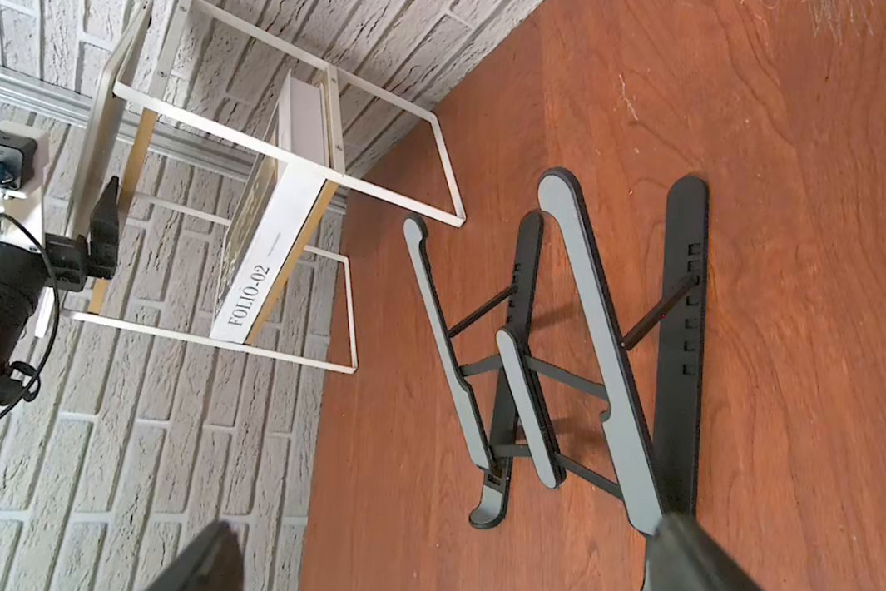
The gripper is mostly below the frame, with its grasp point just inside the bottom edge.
The distance separating the folding stand seen at (654, 469) from the fingertips is 26.4 cm.
